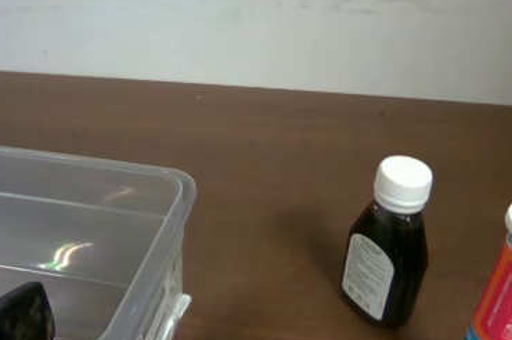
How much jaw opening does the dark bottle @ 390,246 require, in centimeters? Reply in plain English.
The dark bottle @ 390,246 is approximately 4.6 cm in width.
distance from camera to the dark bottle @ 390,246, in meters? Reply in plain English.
The camera is separated from the dark bottle @ 390,246 by 0.260 m.
